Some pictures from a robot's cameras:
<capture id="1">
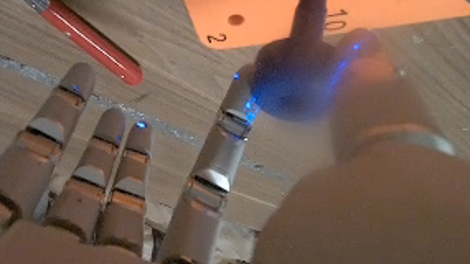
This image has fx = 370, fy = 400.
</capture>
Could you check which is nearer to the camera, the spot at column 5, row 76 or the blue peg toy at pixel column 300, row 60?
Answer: blue peg toy at pixel column 300, row 60
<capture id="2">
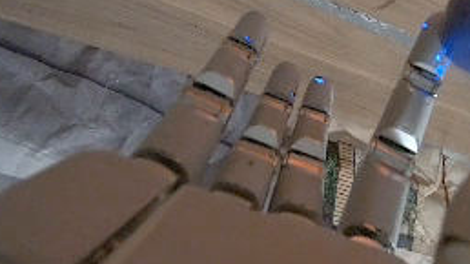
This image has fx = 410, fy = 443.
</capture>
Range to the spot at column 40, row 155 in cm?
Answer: 48.5
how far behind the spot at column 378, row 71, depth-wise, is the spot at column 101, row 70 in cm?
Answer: 10.0
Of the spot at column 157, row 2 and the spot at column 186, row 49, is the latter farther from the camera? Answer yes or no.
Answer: yes
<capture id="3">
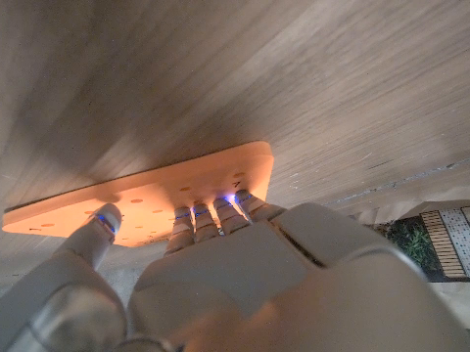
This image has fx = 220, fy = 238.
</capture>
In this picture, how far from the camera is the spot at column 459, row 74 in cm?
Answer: 8.5
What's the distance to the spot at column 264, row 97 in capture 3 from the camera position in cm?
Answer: 7.0
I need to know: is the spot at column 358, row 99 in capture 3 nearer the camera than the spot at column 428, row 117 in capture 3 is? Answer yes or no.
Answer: yes
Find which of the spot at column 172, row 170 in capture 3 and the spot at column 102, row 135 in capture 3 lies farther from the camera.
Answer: spot at column 172, row 170 in capture 3
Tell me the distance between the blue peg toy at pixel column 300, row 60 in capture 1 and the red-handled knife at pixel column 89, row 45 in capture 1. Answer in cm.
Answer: 15.5
